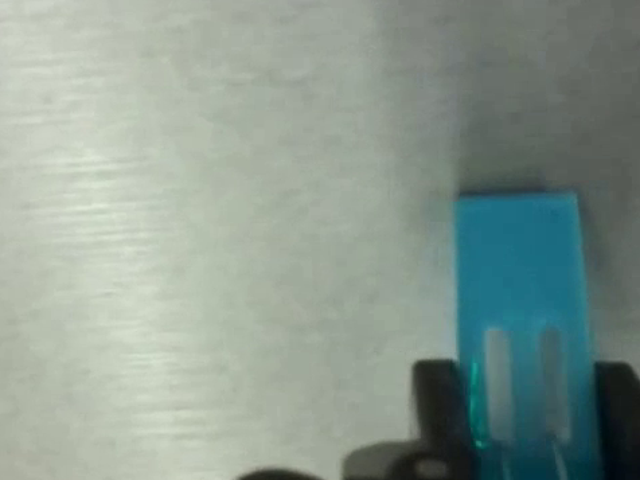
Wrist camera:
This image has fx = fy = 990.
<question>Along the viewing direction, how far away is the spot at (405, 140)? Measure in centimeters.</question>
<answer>17.1 cm</answer>
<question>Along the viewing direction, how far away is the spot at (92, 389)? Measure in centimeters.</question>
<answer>20.4 cm</answer>
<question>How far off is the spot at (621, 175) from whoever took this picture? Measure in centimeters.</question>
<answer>17.4 cm</answer>
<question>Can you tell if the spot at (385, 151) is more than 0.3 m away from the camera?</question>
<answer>No</answer>
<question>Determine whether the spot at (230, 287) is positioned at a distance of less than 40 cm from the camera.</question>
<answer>Yes</answer>
